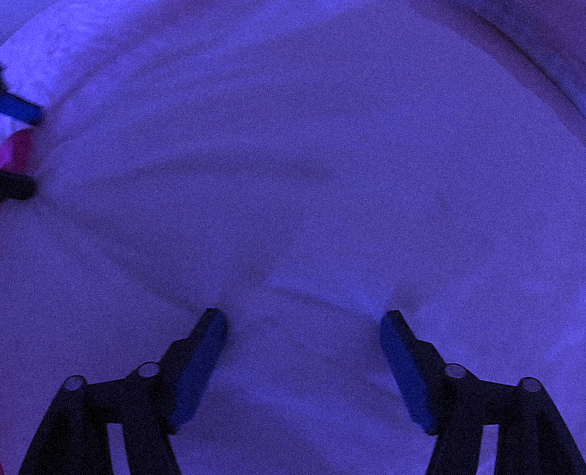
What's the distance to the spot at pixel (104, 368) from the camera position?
approx. 0.119 m
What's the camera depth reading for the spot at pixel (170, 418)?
approx. 0.058 m
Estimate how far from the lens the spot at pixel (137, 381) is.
approx. 0.064 m
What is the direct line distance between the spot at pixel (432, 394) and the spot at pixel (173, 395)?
approx. 0.072 m
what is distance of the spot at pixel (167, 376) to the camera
approx. 0.070 m
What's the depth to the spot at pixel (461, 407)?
approx. 0.053 m
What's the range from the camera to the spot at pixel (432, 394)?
approx. 0.064 m
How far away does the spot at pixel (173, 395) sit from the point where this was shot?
approx. 0.064 m
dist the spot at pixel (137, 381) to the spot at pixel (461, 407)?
approx. 0.088 m
